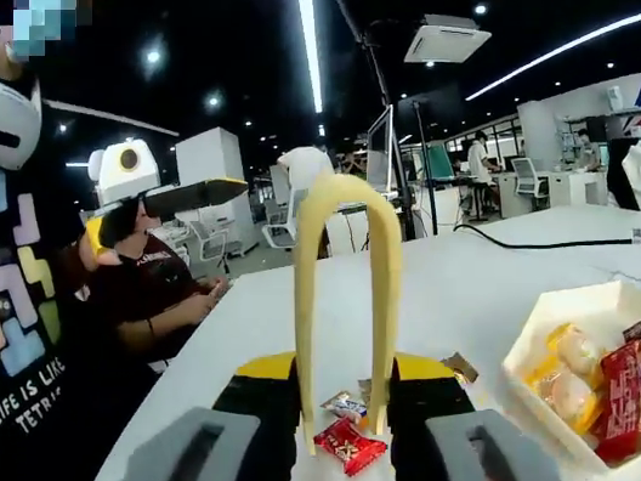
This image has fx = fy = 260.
The estimated depth of point (511, 201) from the camera is 312.0 cm.
The camera sees point (357, 311) at a depth of 31.4 cm.
A straight line from point (272, 54) to point (285, 279) would be 323.7 cm long.
The depth of point (510, 368) is 11.3 cm.
In this image, the depth of point (546, 317) is roughly 15.0 cm.
Ranking point (272, 54) and point (284, 289) by depth, the farther comes out as point (272, 54).
